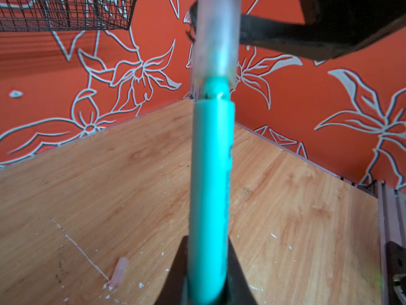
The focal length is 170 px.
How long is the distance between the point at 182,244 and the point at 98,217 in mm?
325

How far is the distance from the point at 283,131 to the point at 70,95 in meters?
0.68

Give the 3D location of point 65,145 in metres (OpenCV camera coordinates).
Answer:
(-0.372, -0.017, 0.457)

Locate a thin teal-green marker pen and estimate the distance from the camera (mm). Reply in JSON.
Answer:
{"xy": [211, 171], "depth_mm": 56}

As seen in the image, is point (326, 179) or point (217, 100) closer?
point (217, 100)

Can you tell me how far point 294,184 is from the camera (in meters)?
0.46

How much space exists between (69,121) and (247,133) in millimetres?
554

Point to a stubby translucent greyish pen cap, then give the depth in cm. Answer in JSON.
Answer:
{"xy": [216, 39], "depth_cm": 5.2}

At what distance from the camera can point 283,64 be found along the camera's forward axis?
54.2 centimetres

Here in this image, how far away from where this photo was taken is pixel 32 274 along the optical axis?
26.2cm

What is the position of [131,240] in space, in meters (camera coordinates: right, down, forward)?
(-0.129, 0.148, 0.313)

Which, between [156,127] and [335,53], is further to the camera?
[156,127]

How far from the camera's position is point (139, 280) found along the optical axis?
0.27 metres

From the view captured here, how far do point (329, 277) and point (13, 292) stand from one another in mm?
499

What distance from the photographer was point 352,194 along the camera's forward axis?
1.520 ft

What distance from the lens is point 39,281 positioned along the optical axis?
0.26 m

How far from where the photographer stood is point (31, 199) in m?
0.34

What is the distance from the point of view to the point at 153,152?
48.4 centimetres

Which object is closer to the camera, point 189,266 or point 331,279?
point 189,266
